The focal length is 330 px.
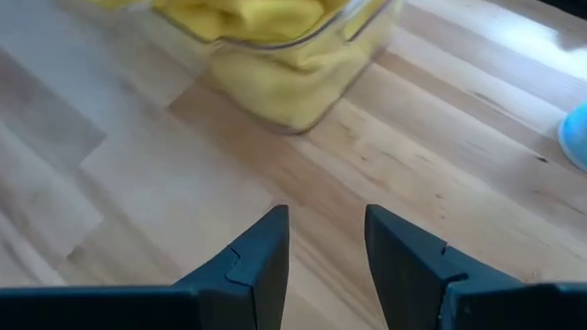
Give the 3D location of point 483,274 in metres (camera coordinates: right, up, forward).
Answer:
(0.036, -0.021, 0.061)

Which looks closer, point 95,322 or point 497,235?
point 95,322

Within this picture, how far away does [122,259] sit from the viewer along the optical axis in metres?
0.223

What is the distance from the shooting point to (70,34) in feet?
1.004

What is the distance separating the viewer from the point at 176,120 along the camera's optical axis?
263 millimetres

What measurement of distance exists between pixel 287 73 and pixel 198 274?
17.5cm

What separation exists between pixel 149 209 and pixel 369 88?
0.625 ft

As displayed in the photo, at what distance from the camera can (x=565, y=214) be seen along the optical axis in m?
0.213

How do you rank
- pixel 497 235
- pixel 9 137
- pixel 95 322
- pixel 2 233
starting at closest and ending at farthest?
pixel 95 322 → pixel 497 235 → pixel 2 233 → pixel 9 137

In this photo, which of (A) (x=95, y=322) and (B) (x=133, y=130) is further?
(B) (x=133, y=130)

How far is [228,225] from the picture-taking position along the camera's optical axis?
0.227 meters

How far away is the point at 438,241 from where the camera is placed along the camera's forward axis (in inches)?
3.02

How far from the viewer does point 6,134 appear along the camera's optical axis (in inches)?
10.55

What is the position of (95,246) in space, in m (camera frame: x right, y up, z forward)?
(-0.137, -0.057, 0.227)

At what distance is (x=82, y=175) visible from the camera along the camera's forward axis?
24.9 cm

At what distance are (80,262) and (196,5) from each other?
0.187 metres

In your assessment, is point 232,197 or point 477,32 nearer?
point 232,197

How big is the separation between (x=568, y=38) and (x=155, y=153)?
0.352 meters

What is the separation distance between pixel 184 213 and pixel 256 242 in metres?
0.171

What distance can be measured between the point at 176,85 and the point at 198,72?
0.069 ft

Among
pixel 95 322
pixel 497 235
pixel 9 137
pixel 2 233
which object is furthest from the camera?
pixel 9 137

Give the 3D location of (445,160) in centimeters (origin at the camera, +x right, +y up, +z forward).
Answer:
(11.0, 0.3, 23.4)

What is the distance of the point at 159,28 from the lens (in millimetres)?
302
